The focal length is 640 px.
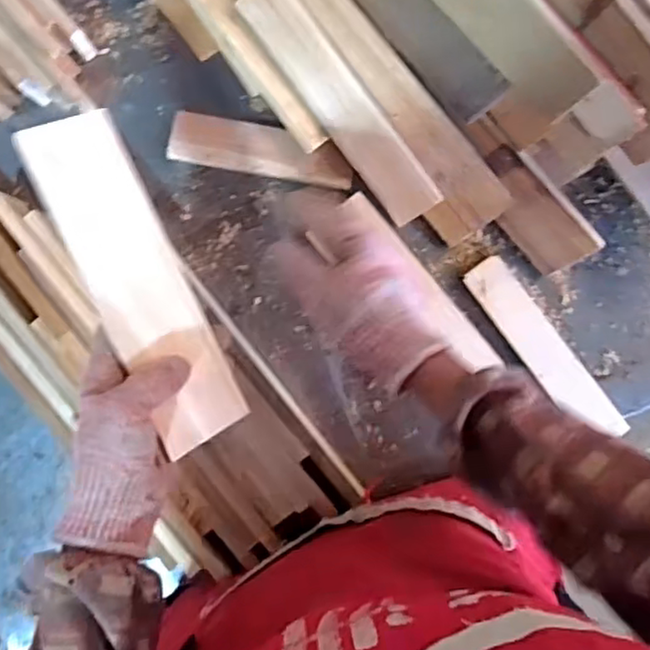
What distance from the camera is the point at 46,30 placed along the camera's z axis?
571 millimetres

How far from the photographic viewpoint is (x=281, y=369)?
67.4 cm

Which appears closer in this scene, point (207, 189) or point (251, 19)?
point (251, 19)

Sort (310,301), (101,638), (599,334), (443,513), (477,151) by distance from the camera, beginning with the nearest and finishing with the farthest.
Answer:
(101,638) < (310,301) < (443,513) < (477,151) < (599,334)

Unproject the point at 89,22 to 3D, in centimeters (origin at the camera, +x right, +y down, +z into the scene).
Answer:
(-25.6, -33.1, 63.4)

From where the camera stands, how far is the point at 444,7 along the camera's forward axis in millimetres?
558

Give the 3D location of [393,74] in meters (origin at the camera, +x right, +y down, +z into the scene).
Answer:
(0.067, -0.250, 0.601)

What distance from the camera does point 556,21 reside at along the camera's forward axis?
1.736 ft

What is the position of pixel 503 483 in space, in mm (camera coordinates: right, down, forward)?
(112, 95, 437)

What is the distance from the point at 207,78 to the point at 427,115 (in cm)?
23.6

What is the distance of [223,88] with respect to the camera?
646 millimetres

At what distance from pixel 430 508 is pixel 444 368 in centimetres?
16.4

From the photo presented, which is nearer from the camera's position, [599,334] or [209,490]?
[209,490]

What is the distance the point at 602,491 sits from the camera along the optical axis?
395 millimetres

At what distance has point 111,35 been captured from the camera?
25.02 inches

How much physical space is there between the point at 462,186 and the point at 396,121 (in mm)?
94

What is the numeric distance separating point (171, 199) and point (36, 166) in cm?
22.7

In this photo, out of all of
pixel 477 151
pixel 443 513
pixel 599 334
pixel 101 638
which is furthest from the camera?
pixel 599 334

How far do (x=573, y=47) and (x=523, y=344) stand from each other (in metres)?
0.29

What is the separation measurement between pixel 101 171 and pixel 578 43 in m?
0.42

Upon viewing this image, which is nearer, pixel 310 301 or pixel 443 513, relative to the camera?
pixel 310 301

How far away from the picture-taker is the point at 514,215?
666 mm

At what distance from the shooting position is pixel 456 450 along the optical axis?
1.441ft
